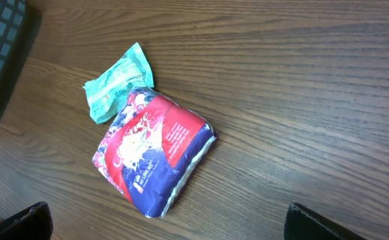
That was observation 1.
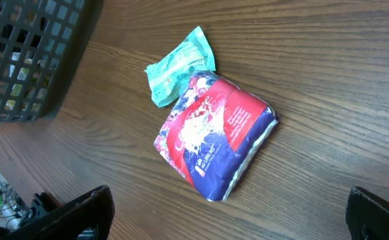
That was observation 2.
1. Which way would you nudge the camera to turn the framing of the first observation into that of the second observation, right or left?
left
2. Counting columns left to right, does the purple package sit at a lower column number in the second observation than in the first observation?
no
